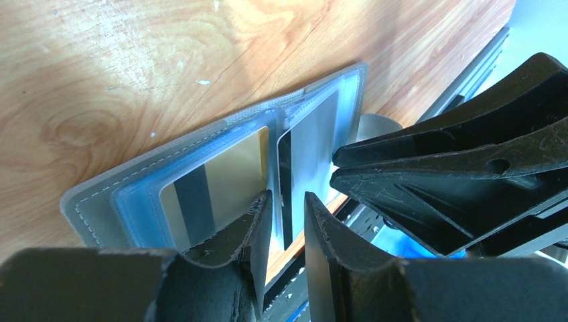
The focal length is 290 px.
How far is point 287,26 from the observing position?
118 millimetres

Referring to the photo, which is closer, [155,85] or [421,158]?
[155,85]

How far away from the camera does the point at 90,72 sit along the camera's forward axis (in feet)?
0.245

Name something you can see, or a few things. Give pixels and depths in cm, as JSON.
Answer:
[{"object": "grey card", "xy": [311, 141], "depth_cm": 15.6}, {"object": "gold card", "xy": [224, 174], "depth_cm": 11.7}]

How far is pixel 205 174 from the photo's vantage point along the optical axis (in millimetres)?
109

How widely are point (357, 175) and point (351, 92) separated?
0.051m

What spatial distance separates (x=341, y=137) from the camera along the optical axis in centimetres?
18.5

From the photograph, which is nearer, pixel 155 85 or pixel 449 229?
pixel 155 85

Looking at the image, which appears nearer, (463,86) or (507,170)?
(507,170)

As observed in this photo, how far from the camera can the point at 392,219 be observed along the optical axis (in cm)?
16.4

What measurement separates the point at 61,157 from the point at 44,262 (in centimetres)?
5.9

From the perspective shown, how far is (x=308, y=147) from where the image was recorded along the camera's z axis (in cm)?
15.6

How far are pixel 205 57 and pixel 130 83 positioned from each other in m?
0.026

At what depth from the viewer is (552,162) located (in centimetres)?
11.4

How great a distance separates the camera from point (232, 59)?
0.105 metres

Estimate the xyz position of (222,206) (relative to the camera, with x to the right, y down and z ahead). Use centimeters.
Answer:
(-2.9, 1.8, 12.4)

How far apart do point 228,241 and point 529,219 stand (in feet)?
0.499

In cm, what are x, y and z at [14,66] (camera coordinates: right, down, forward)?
(-6.1, -2.2, 6.4)
